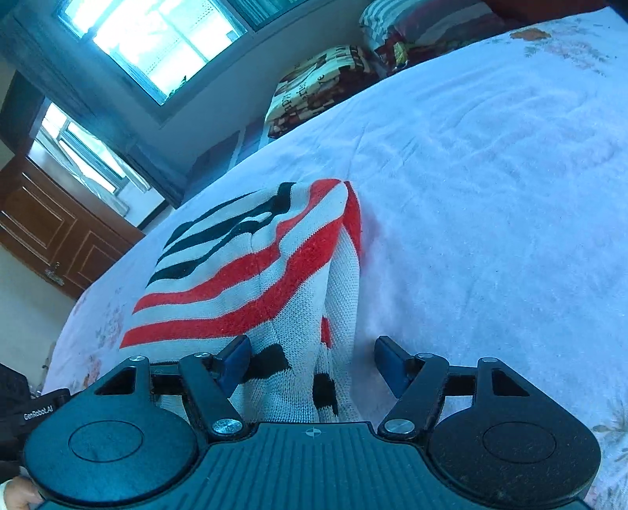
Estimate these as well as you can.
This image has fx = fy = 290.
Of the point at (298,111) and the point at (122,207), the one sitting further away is the point at (122,207).
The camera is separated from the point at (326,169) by 29 cm.
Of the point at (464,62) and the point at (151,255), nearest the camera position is the point at (464,62).
